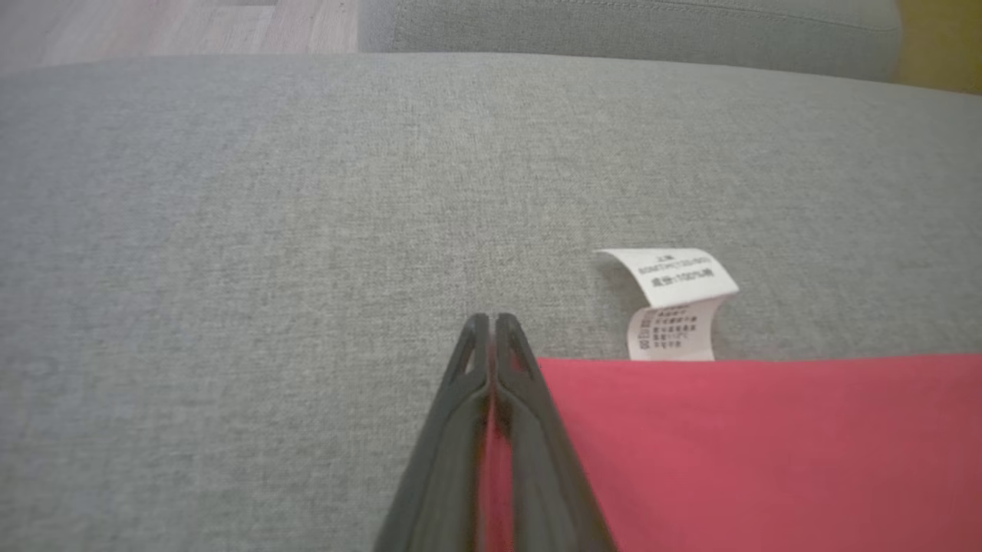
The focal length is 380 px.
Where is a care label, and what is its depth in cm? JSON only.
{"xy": [674, 307], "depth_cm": 10.9}
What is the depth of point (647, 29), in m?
0.31
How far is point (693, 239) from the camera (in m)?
0.13
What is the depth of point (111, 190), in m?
0.13
